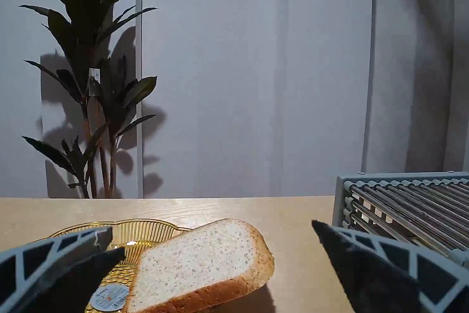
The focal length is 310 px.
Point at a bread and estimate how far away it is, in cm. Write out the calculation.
Location: (220, 260)
Edges: (129, 292), (266, 246)
Size in pixels = √((266 - 129)² + (292 - 246)²) = 145 px
Real size ≈ 13.0 cm
Depth = focal length · real size / size in pixels = 310 · 13.0 / 145 = 27.8 cm
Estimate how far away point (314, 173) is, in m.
1.74
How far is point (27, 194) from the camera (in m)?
1.74
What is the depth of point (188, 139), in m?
1.82
